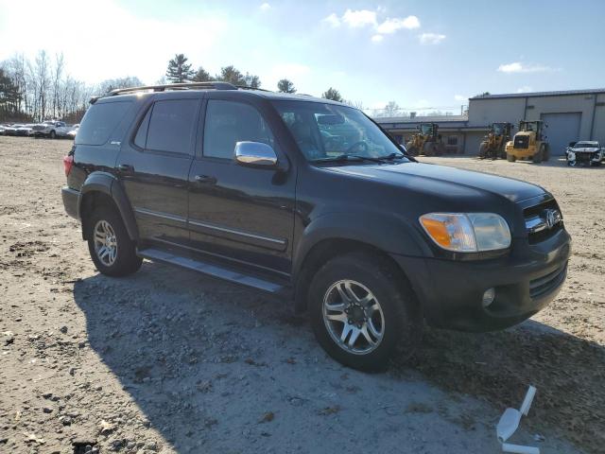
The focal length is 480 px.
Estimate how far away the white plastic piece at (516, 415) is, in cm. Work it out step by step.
Endpoints: (530, 385), (534, 453)
Actual size ≈ 40.4 cm
Size in the image = √((534 − 530)² + (453 − 385)²) = 68 px
Distance = focal length × actual size ÷ size in the image = 480 × 40.4 ÷ 68 = 285.2 cm
